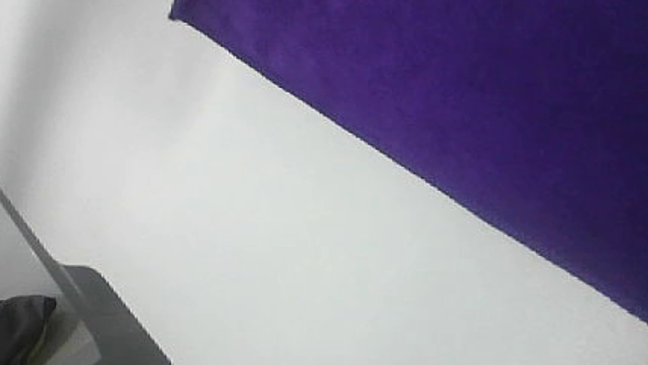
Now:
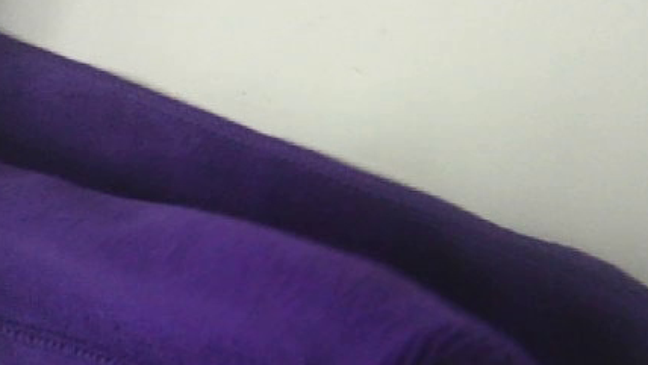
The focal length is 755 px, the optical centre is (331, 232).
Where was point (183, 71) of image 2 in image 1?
out of view
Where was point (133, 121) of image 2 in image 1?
out of view
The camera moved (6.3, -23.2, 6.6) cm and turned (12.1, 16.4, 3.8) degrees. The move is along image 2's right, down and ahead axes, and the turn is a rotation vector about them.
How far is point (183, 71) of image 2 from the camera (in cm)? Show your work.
Same point in image 1: out of view, so can't triangulate
Depth by eye ≈ 19.7 cm
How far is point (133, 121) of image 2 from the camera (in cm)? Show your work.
Same point in image 1: out of view, so can't triangulate
Depth by eye ≈ 18.8 cm
